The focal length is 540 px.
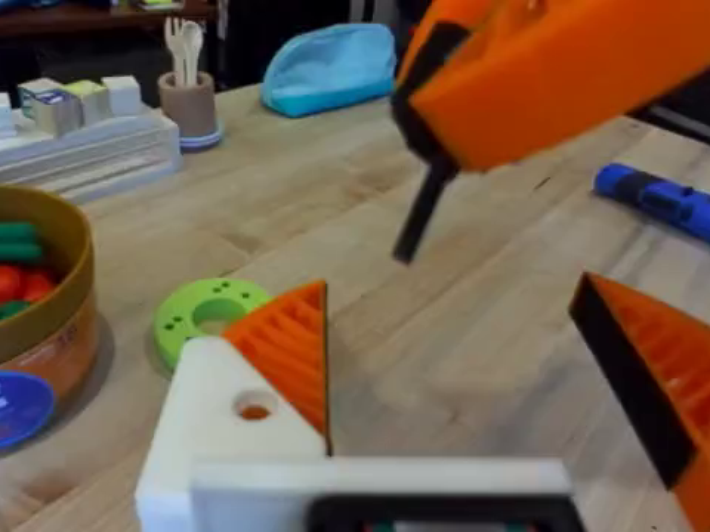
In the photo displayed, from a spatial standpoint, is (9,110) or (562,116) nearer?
(562,116)

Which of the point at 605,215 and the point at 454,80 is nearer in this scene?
the point at 454,80

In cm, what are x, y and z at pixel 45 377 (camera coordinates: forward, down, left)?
(27.2, 5.9, 16.2)

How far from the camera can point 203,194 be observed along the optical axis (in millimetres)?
528

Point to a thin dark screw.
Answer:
(422, 209)

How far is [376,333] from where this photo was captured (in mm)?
407

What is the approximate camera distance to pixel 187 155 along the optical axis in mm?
584

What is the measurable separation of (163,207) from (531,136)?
0.46 m

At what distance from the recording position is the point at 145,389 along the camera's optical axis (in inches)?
13.18

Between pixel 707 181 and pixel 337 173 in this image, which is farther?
pixel 707 181

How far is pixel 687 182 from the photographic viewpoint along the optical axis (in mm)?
707

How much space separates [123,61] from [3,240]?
3041 millimetres

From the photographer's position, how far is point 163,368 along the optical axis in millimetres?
350

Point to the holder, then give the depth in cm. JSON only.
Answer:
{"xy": [179, 314], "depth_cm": 36.4}

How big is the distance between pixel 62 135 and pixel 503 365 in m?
0.43

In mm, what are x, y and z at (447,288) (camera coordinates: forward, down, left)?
(463, 20, -78)

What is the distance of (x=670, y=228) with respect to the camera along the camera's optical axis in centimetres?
60.4

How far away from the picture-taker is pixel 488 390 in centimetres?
37.8

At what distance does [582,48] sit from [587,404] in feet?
1.16

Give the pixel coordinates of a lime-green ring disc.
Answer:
(209, 314)
